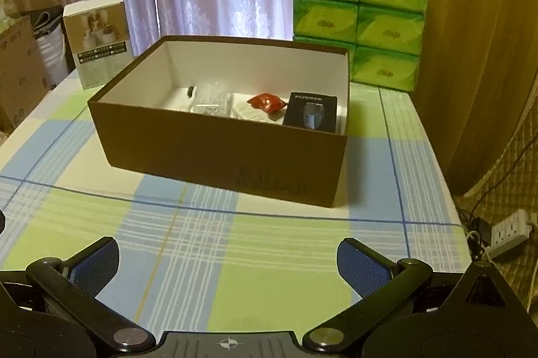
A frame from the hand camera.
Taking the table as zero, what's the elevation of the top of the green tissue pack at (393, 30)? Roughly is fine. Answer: Measured up from the table, the highest point of the green tissue pack at (393, 30) is at 6 inches.
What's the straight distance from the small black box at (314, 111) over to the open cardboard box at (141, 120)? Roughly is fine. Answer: As the crow flies, the small black box at (314, 111) to the open cardboard box at (141, 120) is 10 inches.
